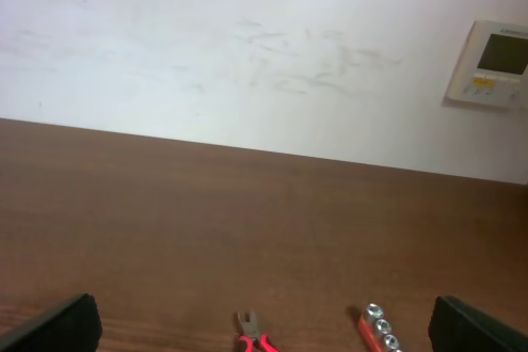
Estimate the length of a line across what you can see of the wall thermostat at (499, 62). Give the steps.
Physical span: about 13.0 cm
Endpoints: (493, 105), (506, 24)
Apparent span = sqrt((506 - 493)^2 + (105 - 24)^2) = 82 px
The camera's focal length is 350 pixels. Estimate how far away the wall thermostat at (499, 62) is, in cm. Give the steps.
Distance from the camera = focal length * physical span / apparent span = 350 * 13.0 / 82 = 55.5 cm
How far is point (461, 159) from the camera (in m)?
0.657
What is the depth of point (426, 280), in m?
0.384
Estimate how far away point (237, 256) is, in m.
0.374
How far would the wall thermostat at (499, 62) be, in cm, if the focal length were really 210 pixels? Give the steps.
Distance from the camera = focal length * physical span / apparent span = 210 * 13.0 / 82 = 33.3 cm
